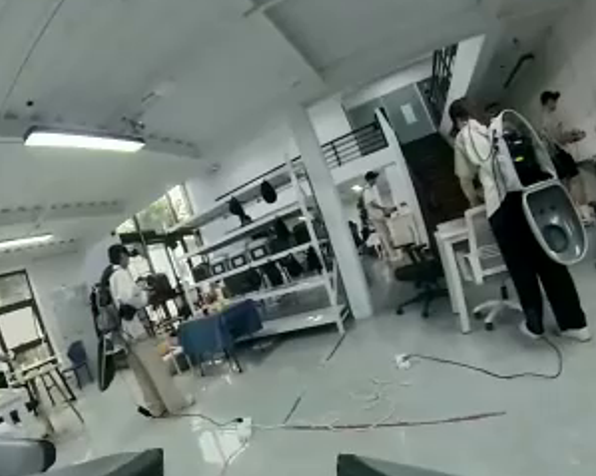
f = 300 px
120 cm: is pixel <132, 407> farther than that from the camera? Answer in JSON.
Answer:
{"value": true}
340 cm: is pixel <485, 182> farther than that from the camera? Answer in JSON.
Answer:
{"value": false}
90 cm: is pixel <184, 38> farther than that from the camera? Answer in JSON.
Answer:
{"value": true}
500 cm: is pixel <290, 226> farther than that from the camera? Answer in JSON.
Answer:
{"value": false}
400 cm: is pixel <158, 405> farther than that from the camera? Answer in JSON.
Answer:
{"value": false}
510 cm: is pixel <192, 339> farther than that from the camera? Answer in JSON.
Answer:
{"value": false}
